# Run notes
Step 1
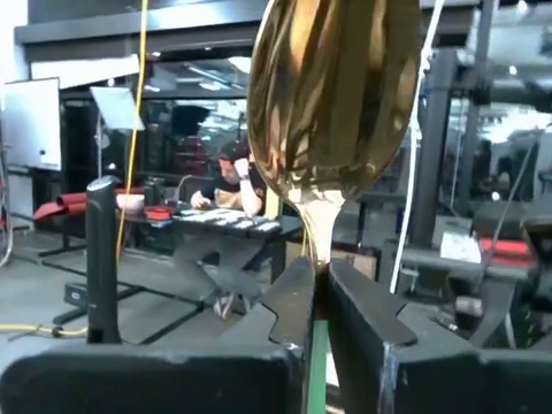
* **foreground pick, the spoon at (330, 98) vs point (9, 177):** The spoon at (330, 98).
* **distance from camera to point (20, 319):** 2544 mm.
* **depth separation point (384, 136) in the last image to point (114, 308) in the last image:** 1893 mm.
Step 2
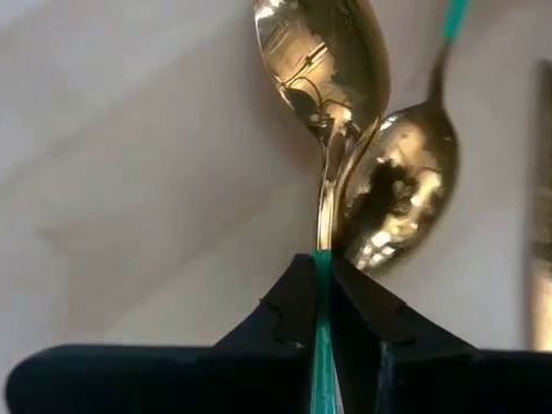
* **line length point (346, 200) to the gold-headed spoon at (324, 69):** 39 mm.
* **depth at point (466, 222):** 127 mm.
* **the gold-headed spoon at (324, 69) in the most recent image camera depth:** 109 mm.
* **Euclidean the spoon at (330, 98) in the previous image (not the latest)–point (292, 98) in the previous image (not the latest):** 10 mm.
